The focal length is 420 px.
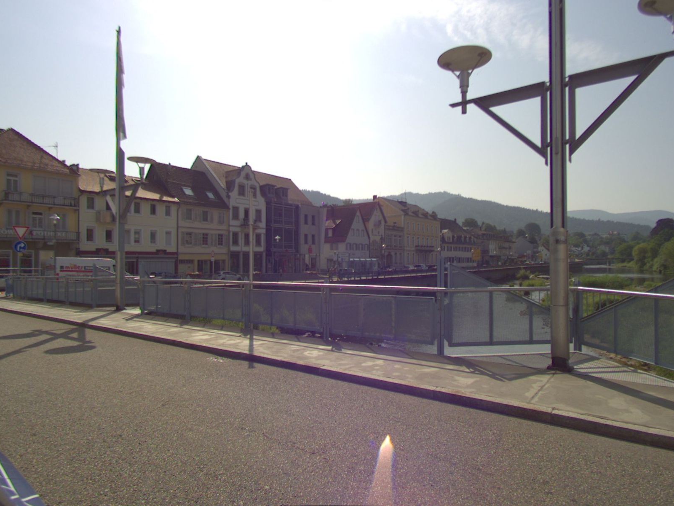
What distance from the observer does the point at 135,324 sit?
9801 mm

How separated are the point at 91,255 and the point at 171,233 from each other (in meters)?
9.41

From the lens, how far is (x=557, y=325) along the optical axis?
552 cm

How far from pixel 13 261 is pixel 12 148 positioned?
33.7 feet

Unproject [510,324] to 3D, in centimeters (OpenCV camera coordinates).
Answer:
(264, 106, 647)

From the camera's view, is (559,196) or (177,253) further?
(177,253)

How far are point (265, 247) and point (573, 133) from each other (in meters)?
57.9

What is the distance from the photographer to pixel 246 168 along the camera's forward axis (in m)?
59.0

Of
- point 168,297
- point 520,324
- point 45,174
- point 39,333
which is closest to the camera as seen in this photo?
point 520,324

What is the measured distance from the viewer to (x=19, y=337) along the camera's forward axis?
895 centimetres

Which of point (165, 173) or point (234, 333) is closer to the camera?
point (234, 333)

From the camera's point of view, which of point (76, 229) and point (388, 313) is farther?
point (76, 229)

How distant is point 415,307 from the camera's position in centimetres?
673

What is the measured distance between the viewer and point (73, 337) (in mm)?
8666

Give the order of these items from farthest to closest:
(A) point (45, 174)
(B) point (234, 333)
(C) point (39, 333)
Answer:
(A) point (45, 174) > (B) point (234, 333) > (C) point (39, 333)

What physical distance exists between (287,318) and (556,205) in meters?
5.13

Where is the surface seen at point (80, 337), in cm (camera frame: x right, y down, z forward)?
(-542, 173, 876)

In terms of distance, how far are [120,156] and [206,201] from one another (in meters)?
42.4

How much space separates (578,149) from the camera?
549 cm

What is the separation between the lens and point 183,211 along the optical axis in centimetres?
5043

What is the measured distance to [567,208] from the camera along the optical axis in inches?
217

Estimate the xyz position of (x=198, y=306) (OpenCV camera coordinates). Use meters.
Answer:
(-3.38, 1.26, 10.20)

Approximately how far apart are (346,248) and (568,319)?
2869 inches
